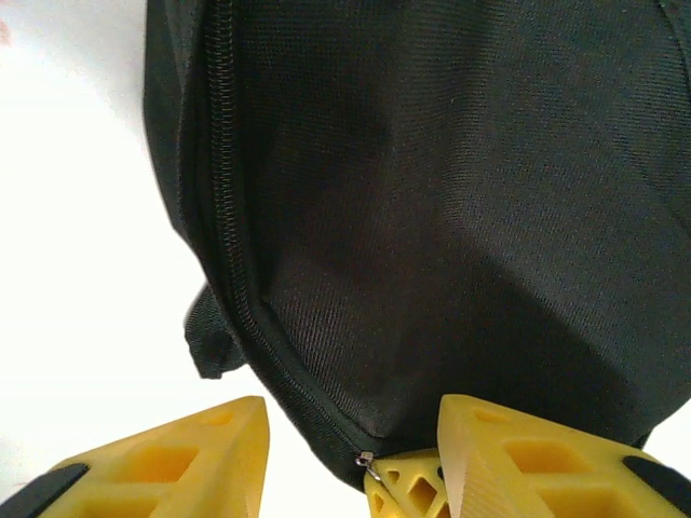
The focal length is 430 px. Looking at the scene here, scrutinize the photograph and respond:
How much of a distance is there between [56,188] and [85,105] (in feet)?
0.118

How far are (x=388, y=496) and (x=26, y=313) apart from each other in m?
0.169

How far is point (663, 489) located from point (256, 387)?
0.206m

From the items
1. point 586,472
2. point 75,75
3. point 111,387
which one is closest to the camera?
point 586,472

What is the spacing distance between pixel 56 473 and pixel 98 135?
14.8 cm

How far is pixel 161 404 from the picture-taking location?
21.8 cm

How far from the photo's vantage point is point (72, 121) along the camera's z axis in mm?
167

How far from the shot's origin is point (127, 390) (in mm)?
209

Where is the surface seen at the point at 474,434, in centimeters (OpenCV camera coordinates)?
(2.2, 3.0, 7.2)

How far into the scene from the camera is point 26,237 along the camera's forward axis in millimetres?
173

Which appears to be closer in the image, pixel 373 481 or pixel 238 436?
pixel 238 436

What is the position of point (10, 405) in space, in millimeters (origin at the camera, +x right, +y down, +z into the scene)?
(-153, 67, 191)

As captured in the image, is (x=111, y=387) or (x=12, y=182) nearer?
(x=12, y=182)

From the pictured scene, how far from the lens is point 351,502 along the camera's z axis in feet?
0.961

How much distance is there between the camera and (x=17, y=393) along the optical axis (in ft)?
0.624

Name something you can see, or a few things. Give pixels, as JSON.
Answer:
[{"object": "zip", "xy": [221, 216]}]

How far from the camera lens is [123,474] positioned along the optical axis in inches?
2.50

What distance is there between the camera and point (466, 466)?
0.238 ft
